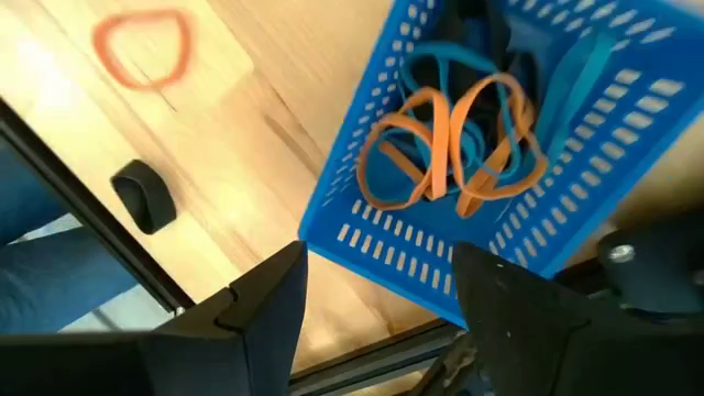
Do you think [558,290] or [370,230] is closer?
[558,290]

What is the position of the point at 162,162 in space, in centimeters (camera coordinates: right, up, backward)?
(-13.6, 2.5, -25.8)

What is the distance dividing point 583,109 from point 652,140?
0.05m

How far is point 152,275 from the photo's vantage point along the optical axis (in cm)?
30.9

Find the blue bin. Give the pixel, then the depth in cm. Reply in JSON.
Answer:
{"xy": [440, 226], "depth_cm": 22.4}

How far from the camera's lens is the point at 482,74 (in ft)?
0.51

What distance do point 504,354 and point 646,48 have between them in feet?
0.47

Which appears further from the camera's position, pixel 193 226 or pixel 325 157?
pixel 193 226

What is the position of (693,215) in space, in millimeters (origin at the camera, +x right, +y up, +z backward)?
(163, -9, -168)

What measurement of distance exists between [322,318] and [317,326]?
0.035 ft

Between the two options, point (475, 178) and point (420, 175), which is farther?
point (420, 175)

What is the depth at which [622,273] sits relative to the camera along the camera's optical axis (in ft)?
0.61

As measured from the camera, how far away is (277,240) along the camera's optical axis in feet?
0.86

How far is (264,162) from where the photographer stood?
0.781ft

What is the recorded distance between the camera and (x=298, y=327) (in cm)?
9.2

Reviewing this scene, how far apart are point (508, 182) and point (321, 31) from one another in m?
0.13

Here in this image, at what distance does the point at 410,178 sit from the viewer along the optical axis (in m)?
0.21

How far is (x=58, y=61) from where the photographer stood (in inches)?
9.60
